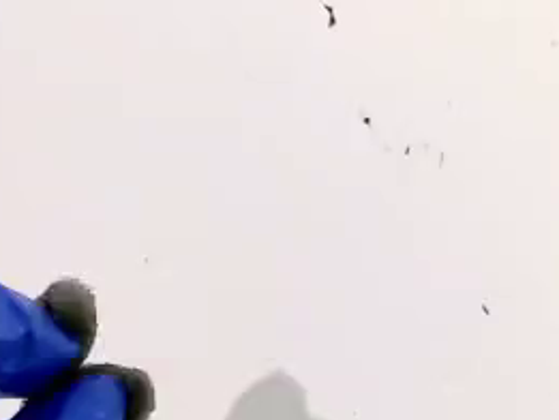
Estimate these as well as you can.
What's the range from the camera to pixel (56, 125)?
Approx. 0.242 m.
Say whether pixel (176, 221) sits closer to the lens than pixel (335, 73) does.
No.
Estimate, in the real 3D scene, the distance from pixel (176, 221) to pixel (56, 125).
Approx. 0.067 m.
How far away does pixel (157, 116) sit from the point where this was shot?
Approx. 0.204 m.
